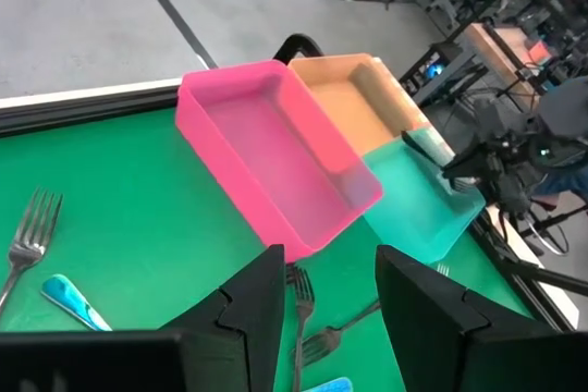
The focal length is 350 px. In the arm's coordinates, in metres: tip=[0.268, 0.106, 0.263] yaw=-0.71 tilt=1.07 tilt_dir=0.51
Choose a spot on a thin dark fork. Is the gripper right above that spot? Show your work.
Thin dark fork: at (27, 248)
Going straight down, the gripper lands at: (141, 379)
Error right in the image: about -0.116 m
Error up in the image: about 0.090 m
Image right, in the arm's axes = (cos(yaw), sin(yaw)) = (cos(-0.71), sin(-0.71)) = (0.758, -0.652)
Image up, in the arm's axes = (-sin(yaw), cos(yaw)) = (0.652, 0.758)
Move = error right * image right + error up * image up = -0.116 * (0.758, -0.652) + 0.090 * (0.652, 0.758) = (-0.029, 0.144) m
New position = tip + move = (0.268, 0.106) + (-0.029, 0.144) = (0.239, 0.250) m
Length of the move = sqrt((-0.029)^2 + 0.144^2) = 0.147 m
Lined up (within 0.02 m)? 0.147 >= 0.02, so no
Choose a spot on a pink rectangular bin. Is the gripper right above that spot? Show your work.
Pink rectangular bin: at (296, 180)
Going straight down, the gripper lands at: (141, 379)
Error right in the image: about 0.149 m
Error up in the image: about 0.273 m
Image right, in the arm's axes = (cos(yaw), sin(yaw)) = (cos(-0.71), sin(-0.71)) = (0.758, -0.652)
Image up, in the arm's axes = (-sin(yaw), cos(yaw)) = (0.652, 0.758)
Move = error right * image right + error up * image up = 0.149 * (0.758, -0.652) + 0.273 * (0.652, 0.758) = (0.291, 0.110) m
New position = tip + move = (0.268, 0.106) + (0.291, 0.110) = (0.559, 0.216) m
Length of the move = sqrt(0.291^2 + 0.110^2) = 0.311 m
Lined up (within 0.02 m)? 0.311 >= 0.02, so no
